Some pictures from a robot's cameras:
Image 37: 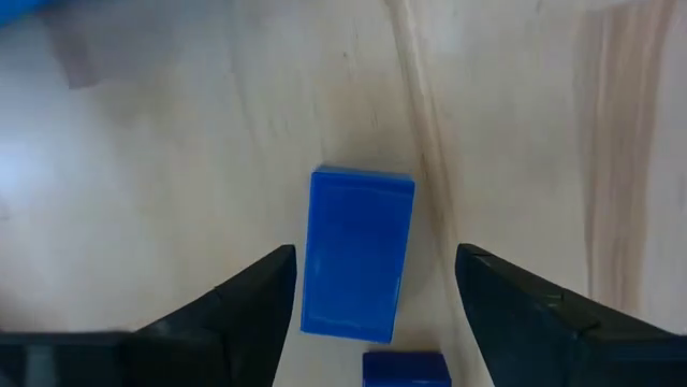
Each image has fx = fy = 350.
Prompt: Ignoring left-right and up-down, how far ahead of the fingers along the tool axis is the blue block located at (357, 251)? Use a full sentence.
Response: Along where the gripper points, the separation between its tips and the blue block located at (357, 251) is 0.5 cm.

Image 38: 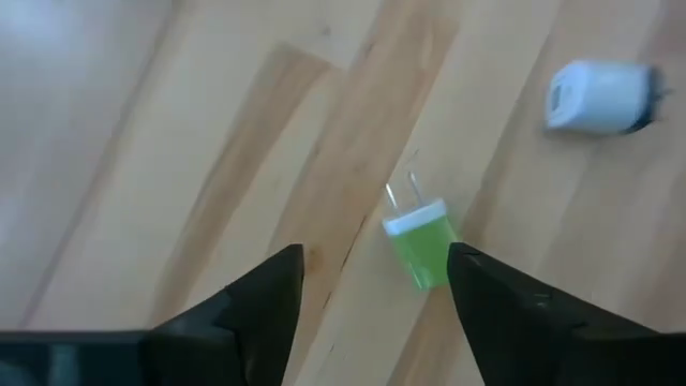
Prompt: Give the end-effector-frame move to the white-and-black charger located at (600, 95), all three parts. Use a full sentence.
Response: To land the fingertips on the white-and-black charger located at (600, 95), translate the gripper 10.4 cm right, 4.5 cm up and 6.4 cm forward.

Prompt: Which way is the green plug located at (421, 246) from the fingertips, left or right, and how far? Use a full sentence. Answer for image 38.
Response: The horizontal offset in the image from the tool tip to the green plug located at (421, 246) is 2.4 cm right.

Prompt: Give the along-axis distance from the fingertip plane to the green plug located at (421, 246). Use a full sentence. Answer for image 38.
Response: Projected onto the approach axis, the distance from the fingertips to the green plug located at (421, 246) comes to 4.3 cm.

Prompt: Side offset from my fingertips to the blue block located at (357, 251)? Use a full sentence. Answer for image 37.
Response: With respect to the gripper tips, the lateral displacement of the blue block located at (357, 251) is 0.6 cm left.

